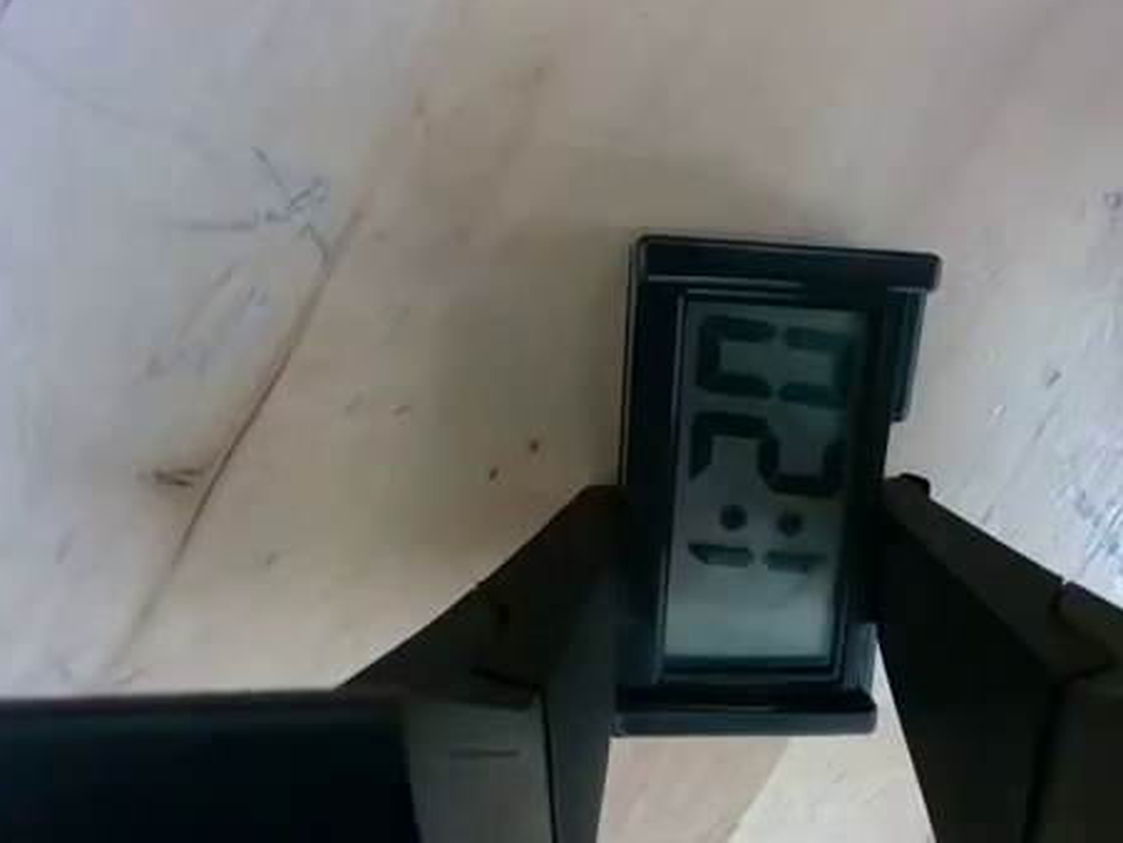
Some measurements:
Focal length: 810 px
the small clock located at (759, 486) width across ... 3 centimeters
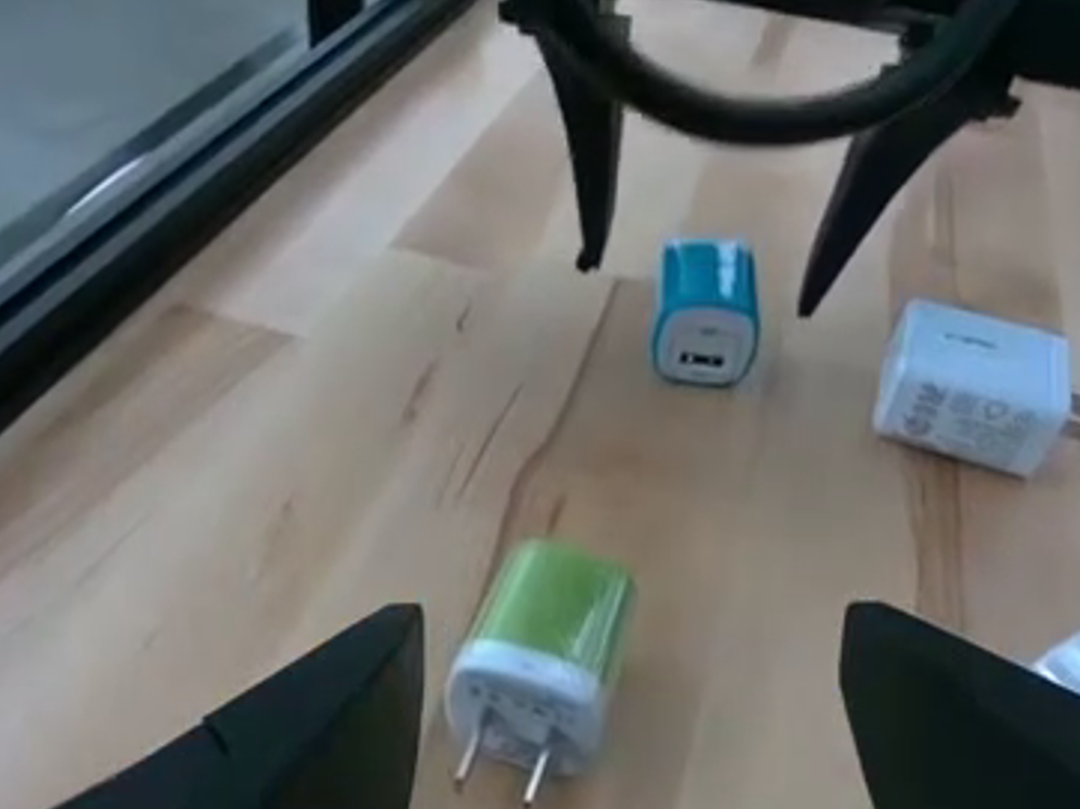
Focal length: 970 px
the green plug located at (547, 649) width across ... 3 centimeters
